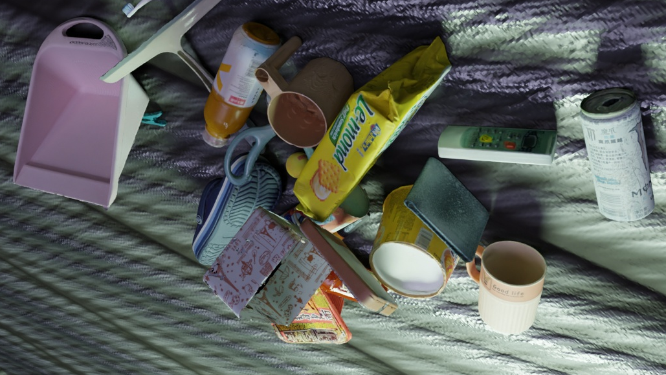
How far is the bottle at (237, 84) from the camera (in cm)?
83.6
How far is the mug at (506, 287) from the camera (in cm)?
84.1
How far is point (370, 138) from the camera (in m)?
0.707
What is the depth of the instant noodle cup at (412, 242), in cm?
84.4
